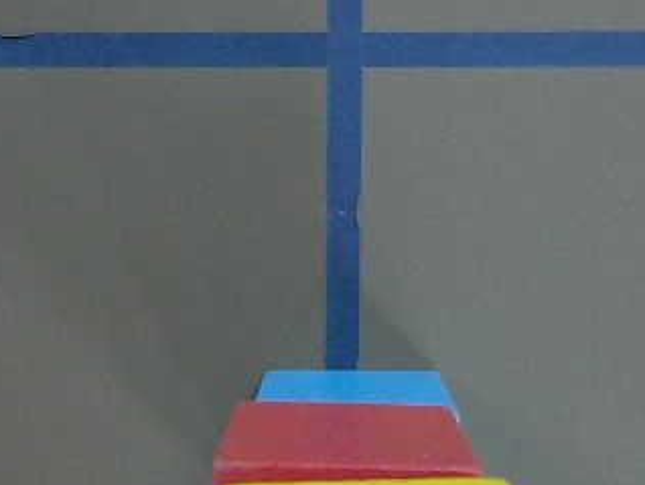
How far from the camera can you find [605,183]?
27.1cm

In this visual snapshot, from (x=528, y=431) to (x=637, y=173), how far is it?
81 mm

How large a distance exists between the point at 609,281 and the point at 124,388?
0.475 ft

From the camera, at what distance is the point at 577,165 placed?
271 millimetres

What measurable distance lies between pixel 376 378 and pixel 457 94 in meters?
0.084

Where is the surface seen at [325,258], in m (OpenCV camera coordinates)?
(0.001, 0.005, 0.274)

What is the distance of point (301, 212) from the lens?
0.273 metres

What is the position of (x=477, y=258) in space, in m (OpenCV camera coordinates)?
(0.045, 0.005, 0.273)

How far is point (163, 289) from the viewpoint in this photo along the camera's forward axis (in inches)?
10.85

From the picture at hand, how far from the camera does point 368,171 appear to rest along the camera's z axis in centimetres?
27.2

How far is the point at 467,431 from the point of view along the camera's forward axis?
277mm

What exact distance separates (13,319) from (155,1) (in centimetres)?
10.2

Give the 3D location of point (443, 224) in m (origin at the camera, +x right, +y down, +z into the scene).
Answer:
(0.035, -0.005, 0.273)

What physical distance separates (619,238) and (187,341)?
12.9 cm

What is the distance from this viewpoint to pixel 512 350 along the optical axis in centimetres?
27.5

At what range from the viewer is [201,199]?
273 millimetres

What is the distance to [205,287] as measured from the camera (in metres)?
0.275

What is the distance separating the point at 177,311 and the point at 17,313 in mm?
47
